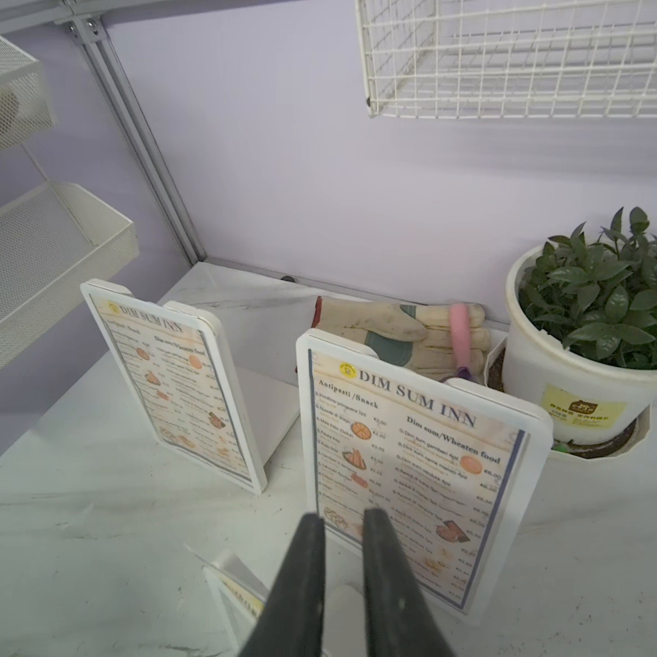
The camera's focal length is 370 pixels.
How much farther forward along the gripper's axis is the menu at (413, 455) than the fingertips in centimeters? Number only.
12.7
What lateral correction lines the TCP up with the menu at (413, 455) in centimeters?
right 5.0
The oven mitt at (405, 332), left of the hand or right of it?
right
Tell me the distance from the viewpoint to the oven mitt at (405, 332). Use centimeters. Number only.
49.8
